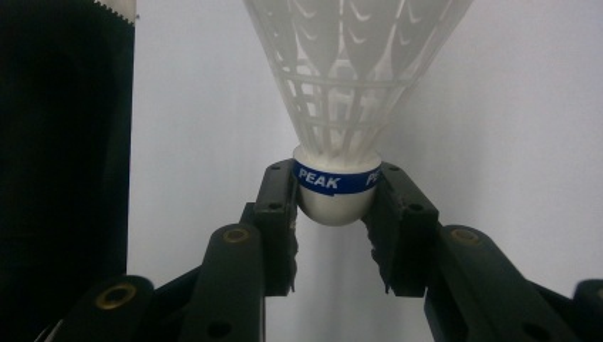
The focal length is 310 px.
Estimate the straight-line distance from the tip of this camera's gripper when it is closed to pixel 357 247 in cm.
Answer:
8.9

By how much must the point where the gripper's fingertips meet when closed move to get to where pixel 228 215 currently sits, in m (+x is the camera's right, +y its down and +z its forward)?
(-0.052, 0.020, 0.072)

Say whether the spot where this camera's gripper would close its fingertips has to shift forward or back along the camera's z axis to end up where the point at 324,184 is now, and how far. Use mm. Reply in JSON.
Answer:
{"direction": "back", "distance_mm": 41}

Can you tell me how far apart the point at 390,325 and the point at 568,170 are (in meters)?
0.146

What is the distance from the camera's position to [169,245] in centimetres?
18.4

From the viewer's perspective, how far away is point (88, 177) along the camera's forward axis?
0.191 metres

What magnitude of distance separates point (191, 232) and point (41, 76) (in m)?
0.119

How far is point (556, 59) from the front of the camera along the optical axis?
0.189 metres

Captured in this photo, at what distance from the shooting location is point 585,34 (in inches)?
7.45

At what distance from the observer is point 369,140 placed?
67 mm

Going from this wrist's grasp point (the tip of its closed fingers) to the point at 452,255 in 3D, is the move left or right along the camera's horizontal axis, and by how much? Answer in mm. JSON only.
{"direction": "right", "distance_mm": 21}

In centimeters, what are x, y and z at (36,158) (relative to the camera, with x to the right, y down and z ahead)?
(-14.4, -0.6, 16.6)

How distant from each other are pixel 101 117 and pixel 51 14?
6.1 centimetres

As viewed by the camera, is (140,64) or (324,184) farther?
(140,64)

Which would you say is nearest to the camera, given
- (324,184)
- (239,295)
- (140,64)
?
(239,295)

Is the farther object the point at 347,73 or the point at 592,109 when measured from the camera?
the point at 592,109

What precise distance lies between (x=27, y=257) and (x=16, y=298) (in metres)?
0.027

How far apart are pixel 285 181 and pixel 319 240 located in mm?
112

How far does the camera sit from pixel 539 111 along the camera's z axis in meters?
0.189

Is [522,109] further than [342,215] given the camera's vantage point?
Yes

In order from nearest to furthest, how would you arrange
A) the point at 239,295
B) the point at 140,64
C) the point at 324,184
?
the point at 239,295
the point at 324,184
the point at 140,64

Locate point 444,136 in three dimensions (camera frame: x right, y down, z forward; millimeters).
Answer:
(87, -21, 187)

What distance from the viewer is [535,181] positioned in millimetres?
190

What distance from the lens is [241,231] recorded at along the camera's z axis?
0.069 metres

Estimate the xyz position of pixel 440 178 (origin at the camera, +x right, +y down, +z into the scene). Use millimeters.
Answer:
(85, 5, 188)

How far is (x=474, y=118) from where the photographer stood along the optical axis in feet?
0.616

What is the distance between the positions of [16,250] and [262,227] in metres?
0.177
